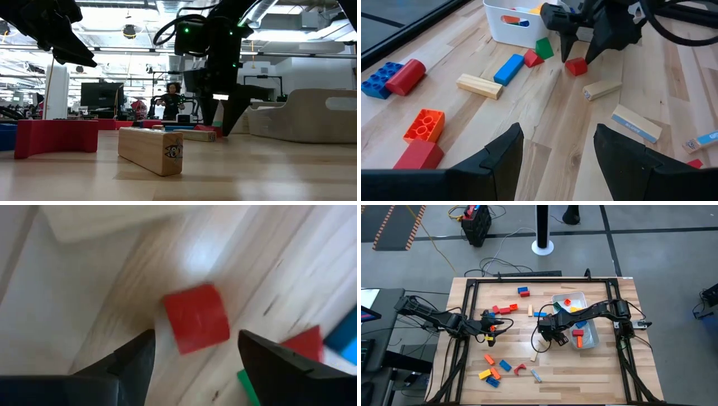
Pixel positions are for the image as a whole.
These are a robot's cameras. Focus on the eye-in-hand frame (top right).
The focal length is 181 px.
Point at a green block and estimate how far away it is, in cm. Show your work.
Location: (543, 47)
Edge pixels: (539, 39), (547, 58)
Span in pixels = √((547 - 539)² + (58 - 39)²) = 21 px
Actual span ≈ 4.3 cm
Depth = focal length · actual span / span in pixels = 181 · 4.3 / 21 = 37.1 cm
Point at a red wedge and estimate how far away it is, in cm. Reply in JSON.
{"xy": [532, 57], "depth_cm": 36.1}
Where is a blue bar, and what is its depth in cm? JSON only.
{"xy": [509, 68], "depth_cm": 33.7}
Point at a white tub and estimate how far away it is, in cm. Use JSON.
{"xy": [514, 22], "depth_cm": 38.0}
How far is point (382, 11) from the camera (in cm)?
212.7
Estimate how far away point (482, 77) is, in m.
0.337
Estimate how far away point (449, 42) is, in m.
0.395
